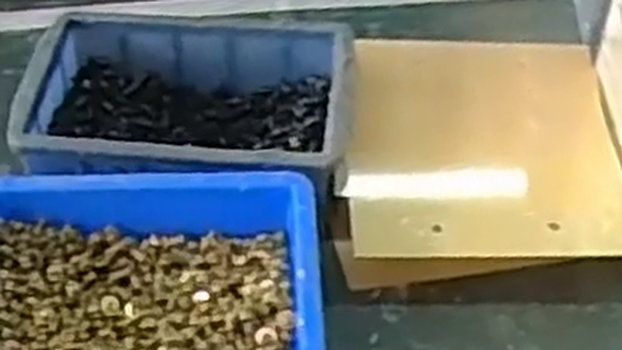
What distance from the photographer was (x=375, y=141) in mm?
486

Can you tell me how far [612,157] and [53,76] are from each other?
0.251 meters

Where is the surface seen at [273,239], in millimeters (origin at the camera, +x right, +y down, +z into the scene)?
(-15, 26, 437)

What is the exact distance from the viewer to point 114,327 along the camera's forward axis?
0.413 m

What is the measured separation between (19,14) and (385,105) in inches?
8.99

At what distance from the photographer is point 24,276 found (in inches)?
16.53

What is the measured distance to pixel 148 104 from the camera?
517 millimetres

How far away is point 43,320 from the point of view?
412 mm

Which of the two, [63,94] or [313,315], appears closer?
[313,315]

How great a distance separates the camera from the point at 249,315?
1.324ft

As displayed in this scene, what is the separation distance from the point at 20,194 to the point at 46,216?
0.046ft

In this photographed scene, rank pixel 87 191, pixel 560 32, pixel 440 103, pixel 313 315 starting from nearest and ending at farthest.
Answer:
pixel 313 315 → pixel 87 191 → pixel 440 103 → pixel 560 32

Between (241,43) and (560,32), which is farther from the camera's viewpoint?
(560,32)

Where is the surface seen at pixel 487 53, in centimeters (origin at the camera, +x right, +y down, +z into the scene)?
(8.0, -5.6, 51.0)

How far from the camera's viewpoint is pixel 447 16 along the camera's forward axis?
23.43 inches

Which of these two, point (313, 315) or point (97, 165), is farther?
point (97, 165)

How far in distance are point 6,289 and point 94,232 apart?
0.143 ft

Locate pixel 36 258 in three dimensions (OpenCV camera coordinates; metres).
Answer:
(-0.110, 0.034, 0.425)

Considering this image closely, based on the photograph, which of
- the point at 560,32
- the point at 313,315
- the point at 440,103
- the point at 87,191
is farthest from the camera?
the point at 560,32

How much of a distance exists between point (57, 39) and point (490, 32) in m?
0.230

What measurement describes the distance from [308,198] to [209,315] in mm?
59

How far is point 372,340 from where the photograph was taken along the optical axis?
44.1cm

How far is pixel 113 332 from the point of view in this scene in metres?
0.410
